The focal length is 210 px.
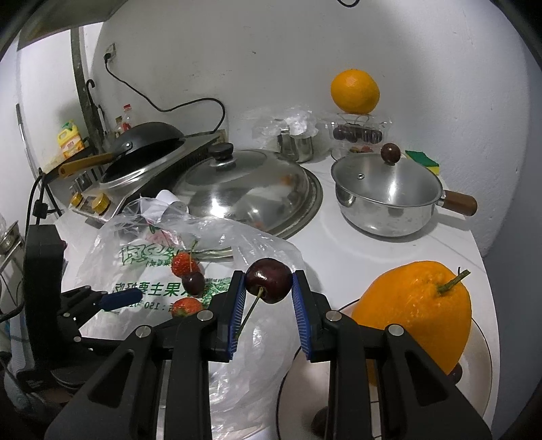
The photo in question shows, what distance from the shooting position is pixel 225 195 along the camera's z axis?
0.970 feet

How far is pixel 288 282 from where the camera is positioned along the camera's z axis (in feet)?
0.369

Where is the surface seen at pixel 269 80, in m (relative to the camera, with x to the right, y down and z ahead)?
(0.005, -0.375, 0.463)

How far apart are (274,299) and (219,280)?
14.5cm

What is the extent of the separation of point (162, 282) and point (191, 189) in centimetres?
14.9

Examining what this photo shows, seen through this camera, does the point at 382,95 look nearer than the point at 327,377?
No

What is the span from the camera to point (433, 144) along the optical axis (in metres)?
0.381

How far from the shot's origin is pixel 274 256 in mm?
180

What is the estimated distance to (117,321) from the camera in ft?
0.638

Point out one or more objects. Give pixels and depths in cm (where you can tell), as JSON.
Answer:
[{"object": "cherry", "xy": [268, 280], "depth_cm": 11.0}, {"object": "large orange citrus fruit", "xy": [416, 304], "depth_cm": 8.3}, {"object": "white round plate", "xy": [480, 352]}]

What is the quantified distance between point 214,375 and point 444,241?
0.325 metres

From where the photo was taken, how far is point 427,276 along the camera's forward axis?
0.092 metres

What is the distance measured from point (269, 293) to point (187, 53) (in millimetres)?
731

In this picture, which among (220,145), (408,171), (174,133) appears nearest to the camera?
(408,171)

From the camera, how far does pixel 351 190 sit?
0.262 meters

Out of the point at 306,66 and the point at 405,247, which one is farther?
the point at 306,66

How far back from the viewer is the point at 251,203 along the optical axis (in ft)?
0.960

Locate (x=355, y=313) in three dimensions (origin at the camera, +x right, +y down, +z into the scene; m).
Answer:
(0.059, 0.062, 0.123)
